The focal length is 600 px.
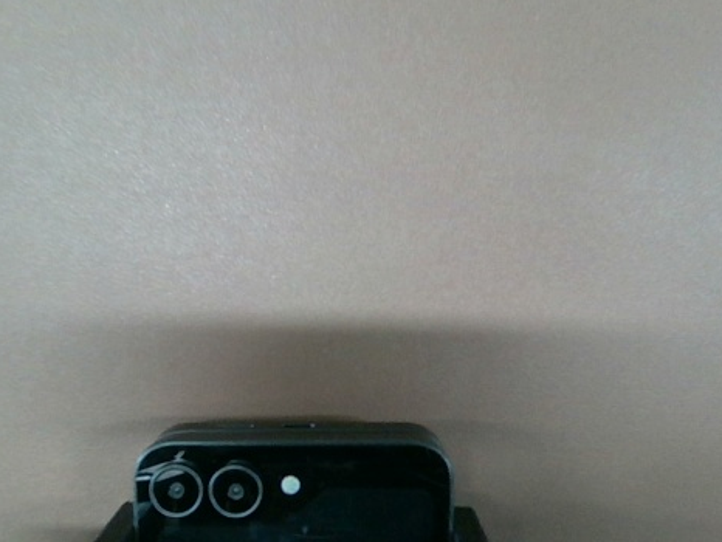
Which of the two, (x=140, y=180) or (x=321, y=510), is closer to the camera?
(x=321, y=510)

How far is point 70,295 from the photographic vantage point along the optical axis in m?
0.150

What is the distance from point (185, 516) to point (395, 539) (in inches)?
1.85

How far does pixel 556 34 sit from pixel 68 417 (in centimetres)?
16.3

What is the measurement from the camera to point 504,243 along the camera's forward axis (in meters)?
0.163

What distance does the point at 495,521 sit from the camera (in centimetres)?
16.3

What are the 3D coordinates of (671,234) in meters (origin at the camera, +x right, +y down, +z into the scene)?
(0.085, -0.010, 0.169)

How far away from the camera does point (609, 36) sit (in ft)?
0.545

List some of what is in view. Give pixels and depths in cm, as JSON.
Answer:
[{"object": "small squarish black phone", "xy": [288, 535], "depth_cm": 12.9}]

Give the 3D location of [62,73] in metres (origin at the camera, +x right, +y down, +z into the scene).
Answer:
(-0.075, -0.050, 0.149)

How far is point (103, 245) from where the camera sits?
15.1 cm

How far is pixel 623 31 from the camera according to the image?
0.546 feet

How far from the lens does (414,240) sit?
16.0cm

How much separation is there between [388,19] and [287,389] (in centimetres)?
10.0

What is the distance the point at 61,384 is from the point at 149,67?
8.4cm

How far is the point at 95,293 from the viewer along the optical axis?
15.1 cm

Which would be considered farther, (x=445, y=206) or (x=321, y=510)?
(x=445, y=206)

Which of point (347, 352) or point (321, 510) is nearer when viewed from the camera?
point (321, 510)
